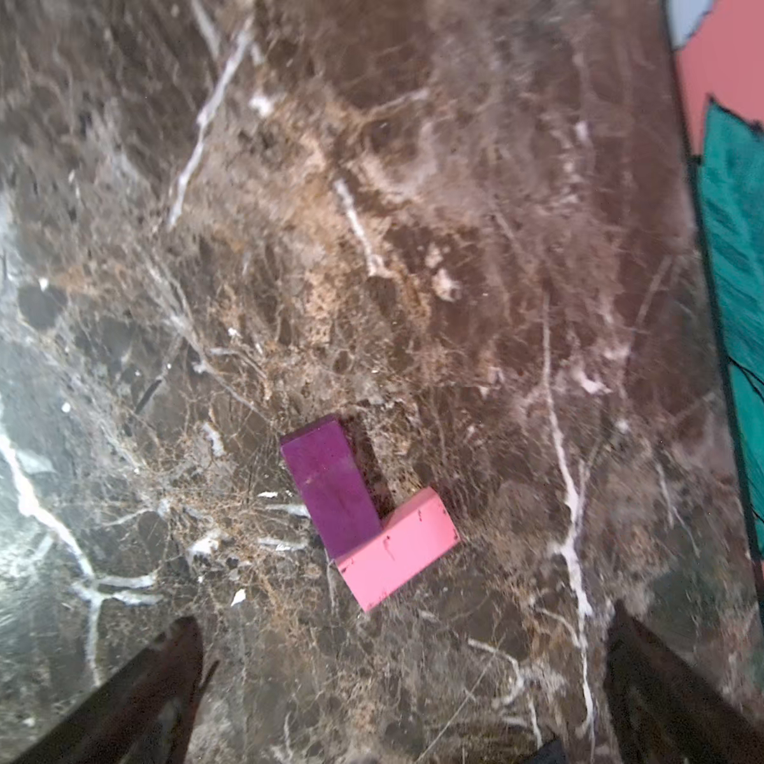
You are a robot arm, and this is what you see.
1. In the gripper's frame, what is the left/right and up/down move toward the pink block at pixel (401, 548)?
Left 0.1 in, down 3.0 in.
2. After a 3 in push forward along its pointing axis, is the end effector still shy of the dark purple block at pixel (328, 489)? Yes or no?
Yes.
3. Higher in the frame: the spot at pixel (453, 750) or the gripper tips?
The gripper tips.
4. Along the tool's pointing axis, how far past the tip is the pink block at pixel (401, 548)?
Around 3.9 in.
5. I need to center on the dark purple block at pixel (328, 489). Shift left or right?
Left.
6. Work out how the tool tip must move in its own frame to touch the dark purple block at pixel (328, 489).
Left 1.4 in, down 1.6 in, forward 3.9 in.
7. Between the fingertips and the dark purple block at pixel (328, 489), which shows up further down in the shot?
The fingertips.
